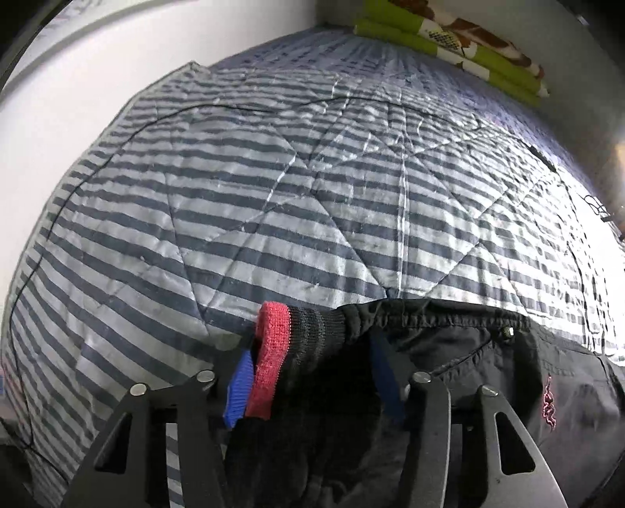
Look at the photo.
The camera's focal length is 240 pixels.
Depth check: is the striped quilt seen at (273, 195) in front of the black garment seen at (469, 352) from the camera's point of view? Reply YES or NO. NO
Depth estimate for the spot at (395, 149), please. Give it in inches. 8.0 in
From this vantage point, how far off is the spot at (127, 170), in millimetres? 181 mm
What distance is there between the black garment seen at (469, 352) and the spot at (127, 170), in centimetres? 33.4 cm
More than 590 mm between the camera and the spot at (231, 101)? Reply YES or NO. NO
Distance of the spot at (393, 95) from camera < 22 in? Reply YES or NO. YES
